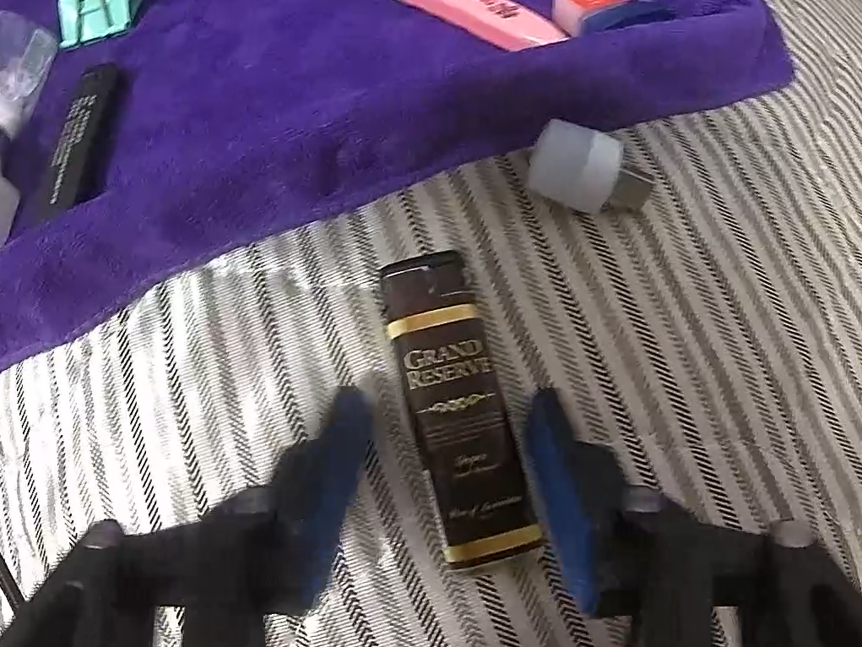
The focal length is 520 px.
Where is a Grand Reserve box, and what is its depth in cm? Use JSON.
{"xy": [459, 418], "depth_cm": 11.6}
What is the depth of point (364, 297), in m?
0.138
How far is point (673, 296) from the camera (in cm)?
13.7
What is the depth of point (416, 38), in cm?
17.4
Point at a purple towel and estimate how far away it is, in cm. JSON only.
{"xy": [252, 62], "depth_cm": 17.1}
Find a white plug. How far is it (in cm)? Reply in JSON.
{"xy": [577, 165], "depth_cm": 13.2}
